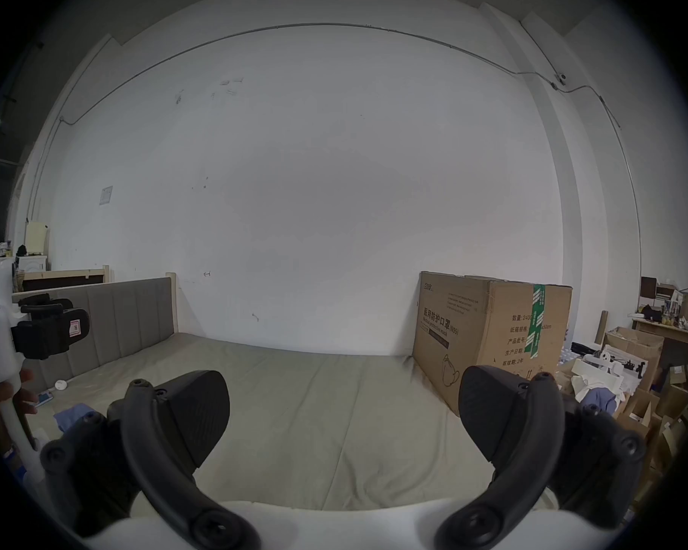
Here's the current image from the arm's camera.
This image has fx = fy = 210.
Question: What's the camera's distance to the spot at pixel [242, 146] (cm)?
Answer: 110.4 cm

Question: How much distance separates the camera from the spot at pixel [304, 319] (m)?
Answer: 1.172 m

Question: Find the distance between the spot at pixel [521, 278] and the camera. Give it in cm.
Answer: 117.7 cm

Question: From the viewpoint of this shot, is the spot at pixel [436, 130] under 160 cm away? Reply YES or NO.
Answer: YES

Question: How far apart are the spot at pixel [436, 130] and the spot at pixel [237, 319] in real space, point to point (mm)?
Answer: 1740 mm

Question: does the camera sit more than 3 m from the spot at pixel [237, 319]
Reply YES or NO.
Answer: NO

